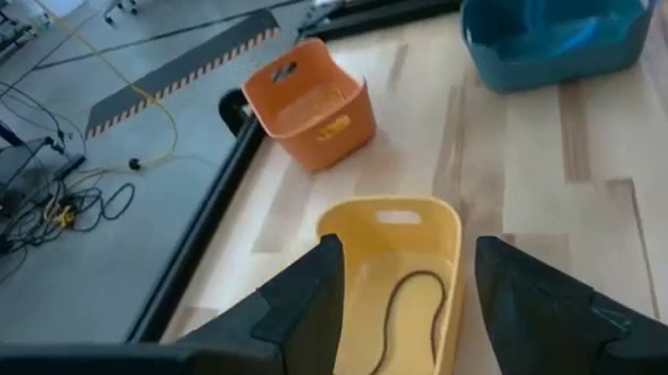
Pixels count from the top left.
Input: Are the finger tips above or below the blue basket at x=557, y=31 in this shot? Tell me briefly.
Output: In the shot, the finger tips are below the blue basket at x=557, y=31.
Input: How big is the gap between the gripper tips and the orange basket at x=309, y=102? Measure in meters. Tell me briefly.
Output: Something like 0.420 meters.
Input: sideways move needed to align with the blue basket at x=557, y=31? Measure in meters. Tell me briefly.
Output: Probably 0.173 meters to the right.
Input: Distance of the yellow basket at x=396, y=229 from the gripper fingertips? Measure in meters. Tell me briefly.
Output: About 0.199 meters straight-line.
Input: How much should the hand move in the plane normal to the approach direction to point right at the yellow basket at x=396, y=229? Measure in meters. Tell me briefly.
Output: You'd move 0.007 meters to the right and 0.084 meters down.
